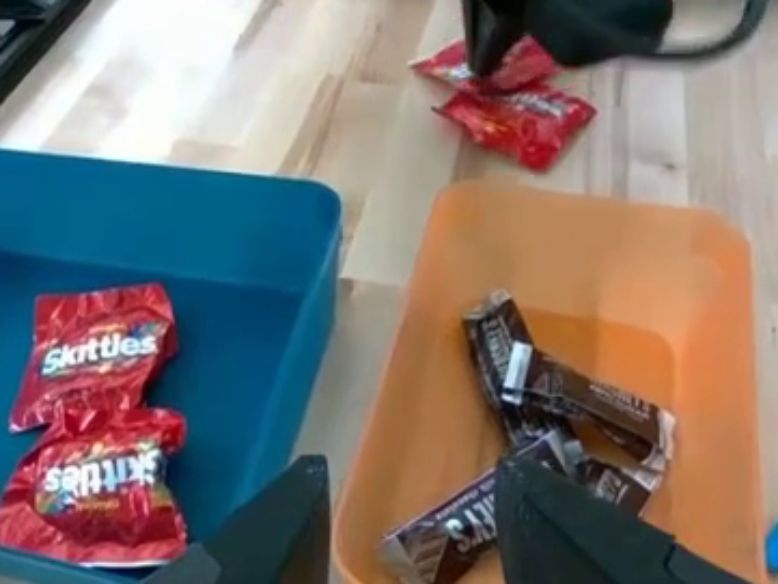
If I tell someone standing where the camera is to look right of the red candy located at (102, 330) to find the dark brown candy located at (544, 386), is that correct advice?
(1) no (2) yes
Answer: 2
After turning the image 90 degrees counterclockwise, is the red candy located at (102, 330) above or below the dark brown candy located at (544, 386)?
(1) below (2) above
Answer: 1
